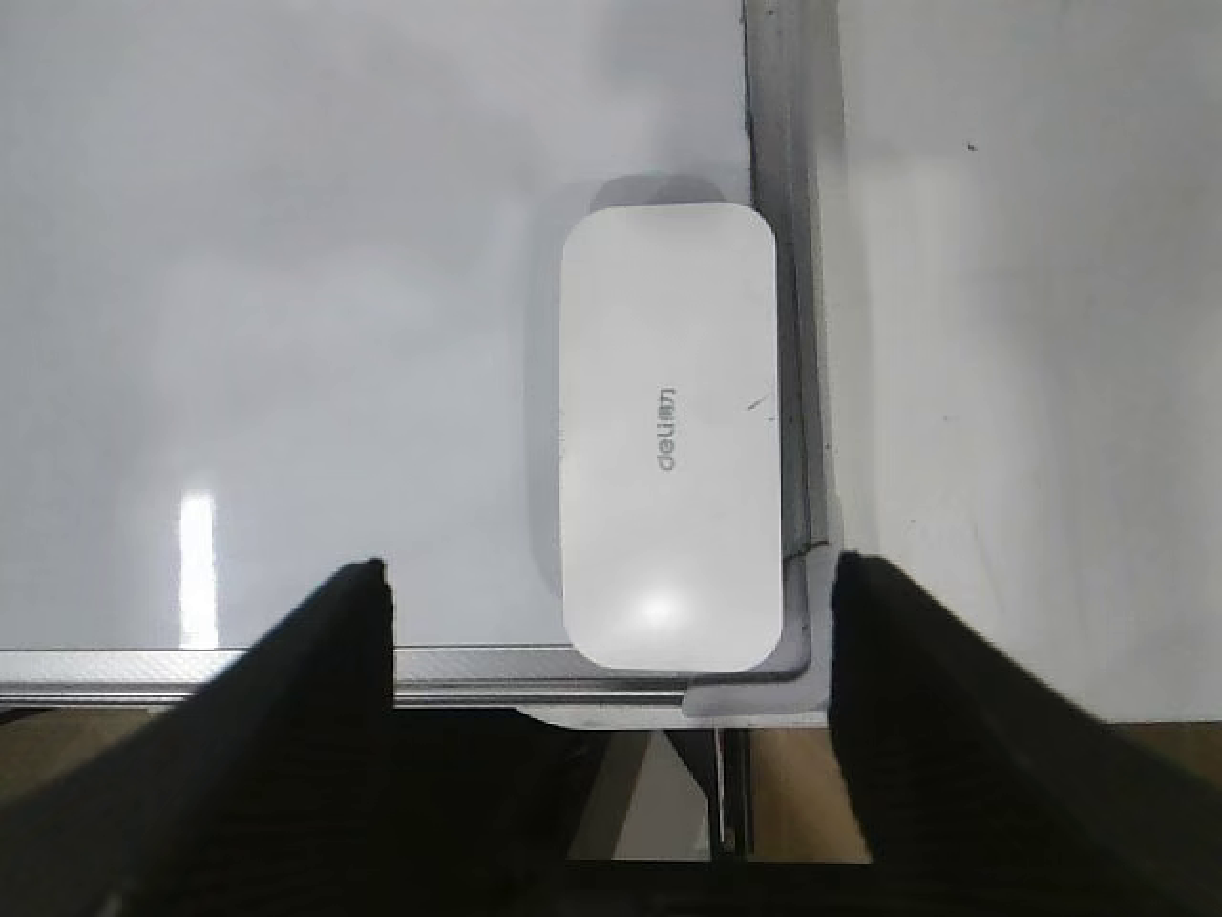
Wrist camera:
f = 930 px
- Test: the eraser width greater than 0.1 m?
[A] No [B] Yes
- [A] No
- What's the overall length of the eraser?
[A] 0.067 m [B] 0.137 m [C] 0.047 m [D] 0.096 m
- [B] 0.137 m
